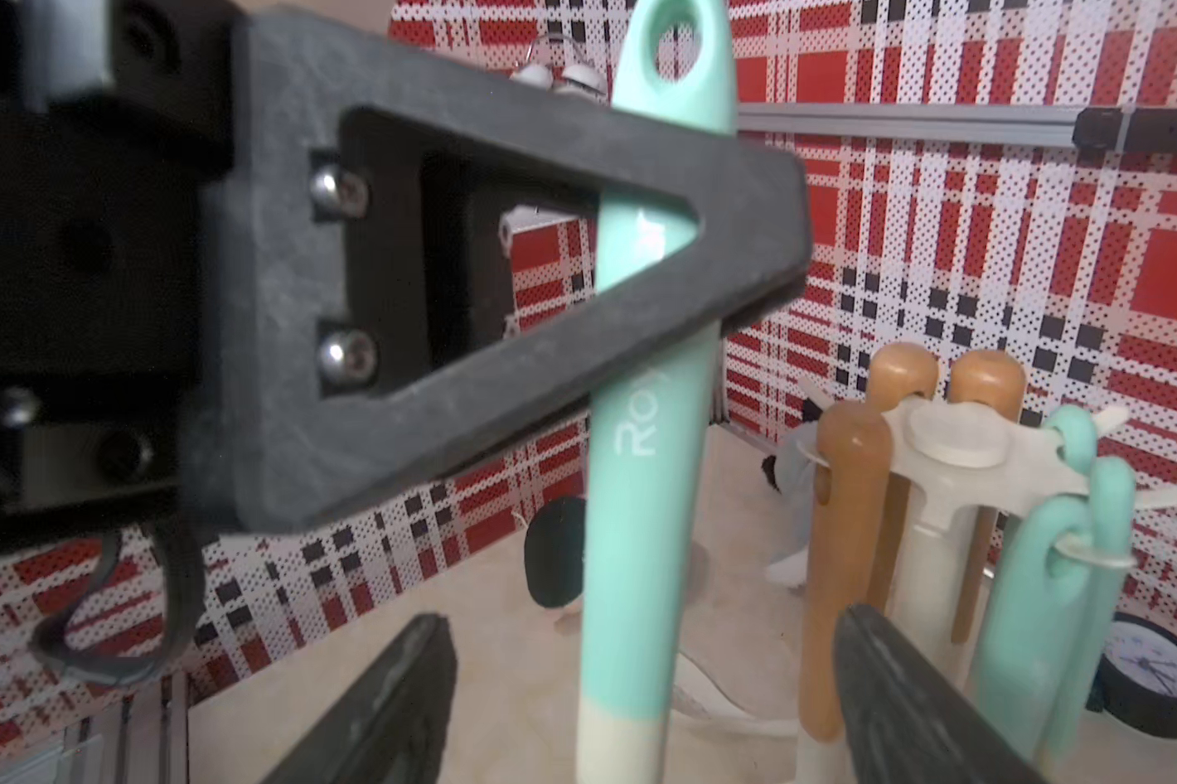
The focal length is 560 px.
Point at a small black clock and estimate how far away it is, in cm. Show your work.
Pixel: (1155, 678)
Edge pixels: (1136, 728), (1171, 632)
Size in the image = sqrt((1171 - 1136)^2 + (728 - 632)^2) = 102 px
Physical size ≈ 9.1 cm
Depth = focal length * physical size / size in the image = 560 * 9.1 / 102 = 50.0 cm
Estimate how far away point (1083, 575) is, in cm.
12.9
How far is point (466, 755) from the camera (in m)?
0.487
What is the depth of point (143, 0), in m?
0.067
